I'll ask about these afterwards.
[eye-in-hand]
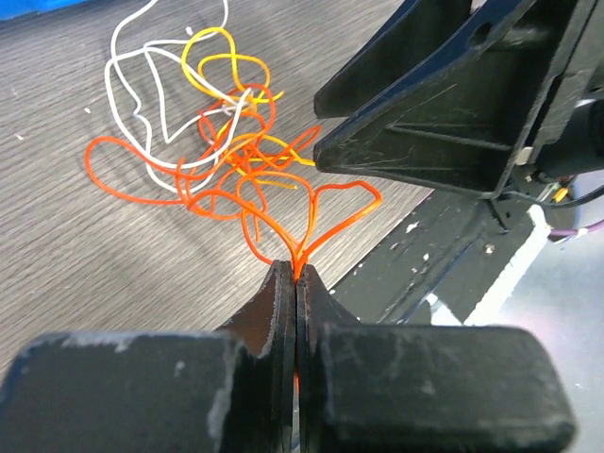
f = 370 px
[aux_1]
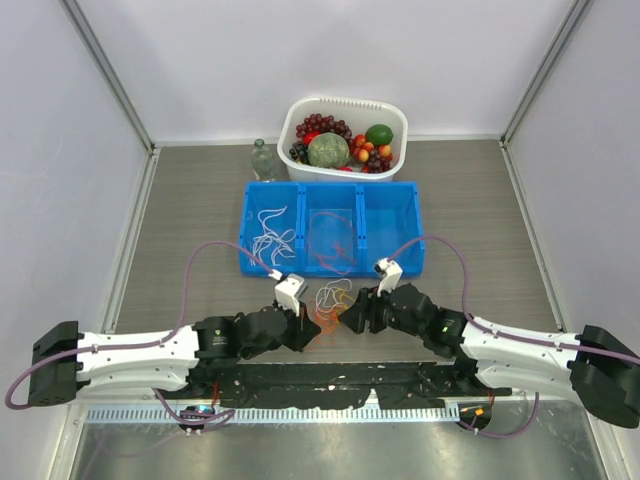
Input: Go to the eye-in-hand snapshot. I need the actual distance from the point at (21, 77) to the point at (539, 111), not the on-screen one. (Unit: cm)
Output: ~24.2cm
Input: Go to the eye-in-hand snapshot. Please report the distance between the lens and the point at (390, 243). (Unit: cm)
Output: ~28.7cm
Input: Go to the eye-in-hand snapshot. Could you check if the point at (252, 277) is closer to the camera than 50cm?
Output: yes
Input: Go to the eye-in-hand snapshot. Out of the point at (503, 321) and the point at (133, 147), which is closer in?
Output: the point at (133, 147)
